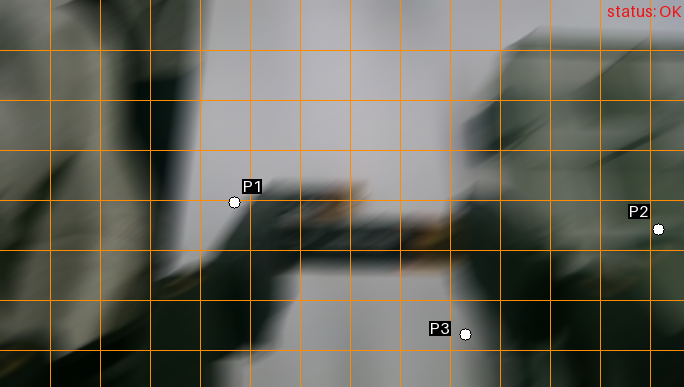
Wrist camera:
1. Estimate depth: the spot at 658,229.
5.9 inches.
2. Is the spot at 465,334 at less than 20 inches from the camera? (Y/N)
Y.
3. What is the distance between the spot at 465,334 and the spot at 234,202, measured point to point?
5.3 inches.
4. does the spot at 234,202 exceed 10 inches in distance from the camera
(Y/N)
N.
